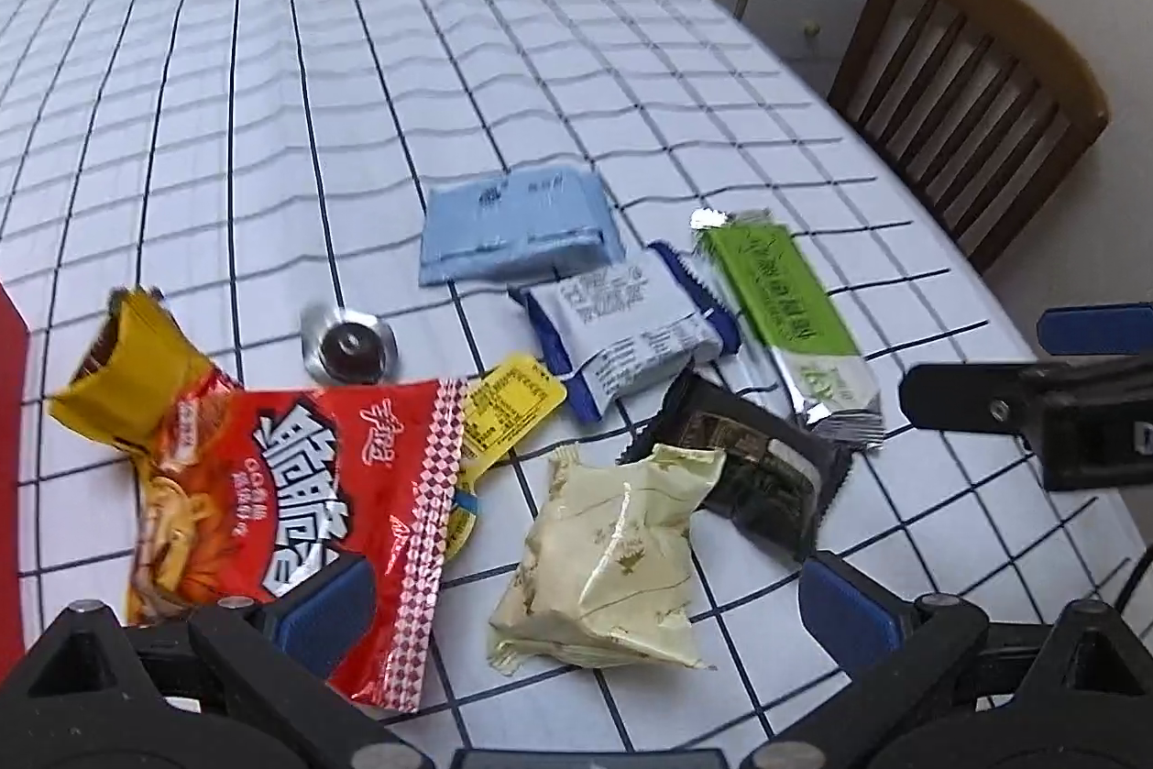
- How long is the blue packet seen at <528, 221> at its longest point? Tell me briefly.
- The length of the blue packet seen at <528, 221> is about 8.3cm.
